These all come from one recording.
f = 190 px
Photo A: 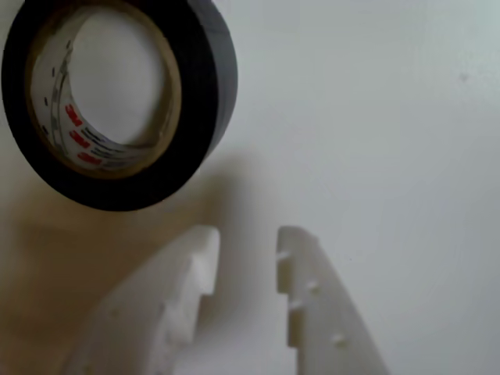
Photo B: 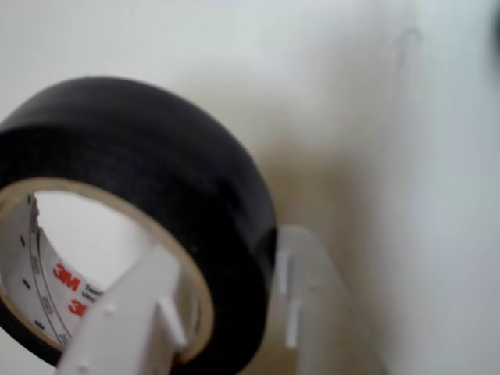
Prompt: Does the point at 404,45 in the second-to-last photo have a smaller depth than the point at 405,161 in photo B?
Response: Yes

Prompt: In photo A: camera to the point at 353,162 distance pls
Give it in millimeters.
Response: 109 millimeters

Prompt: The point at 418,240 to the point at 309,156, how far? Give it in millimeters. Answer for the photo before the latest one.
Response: 85 millimeters

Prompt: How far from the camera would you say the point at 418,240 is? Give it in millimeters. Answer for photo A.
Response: 116 millimeters

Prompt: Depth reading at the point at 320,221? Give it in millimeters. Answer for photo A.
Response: 116 millimeters

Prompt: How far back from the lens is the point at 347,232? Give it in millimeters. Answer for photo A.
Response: 117 millimeters

